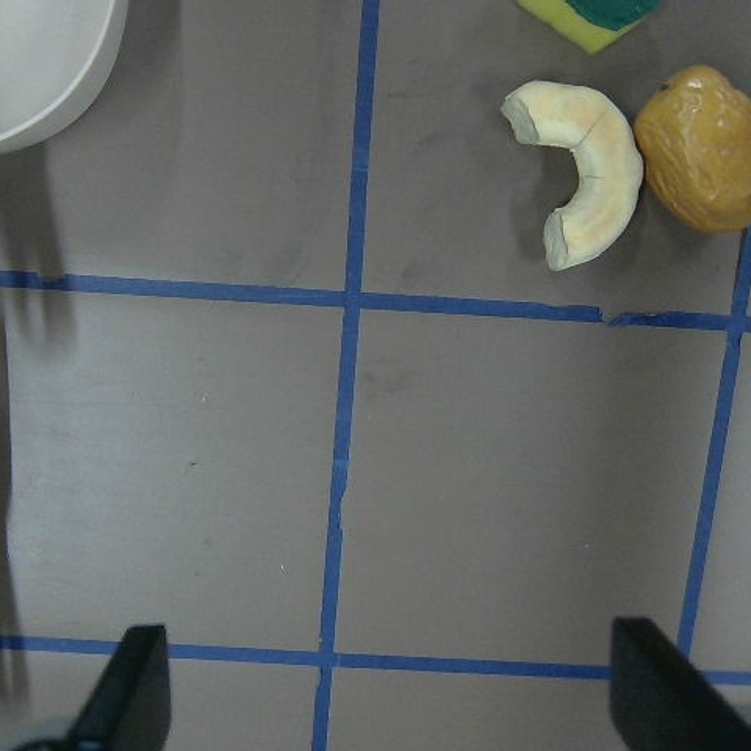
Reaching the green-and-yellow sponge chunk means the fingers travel 13.1 cm right, 22.2 cm up and 27.3 cm forward.
